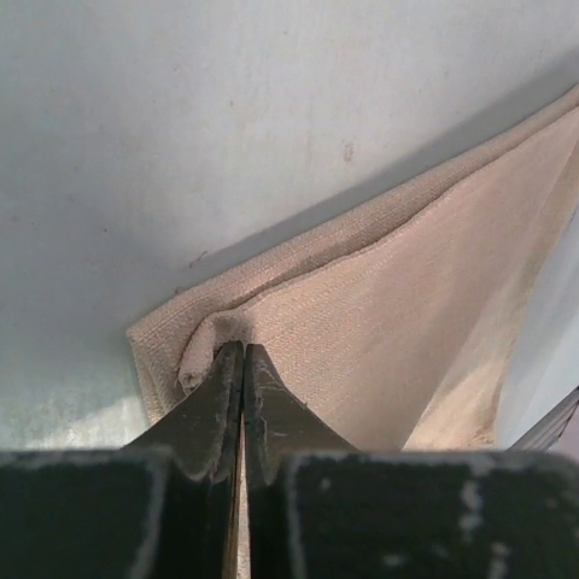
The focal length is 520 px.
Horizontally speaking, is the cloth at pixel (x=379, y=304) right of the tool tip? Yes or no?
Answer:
Yes.
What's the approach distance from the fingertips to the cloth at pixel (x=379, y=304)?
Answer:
3.0 cm.
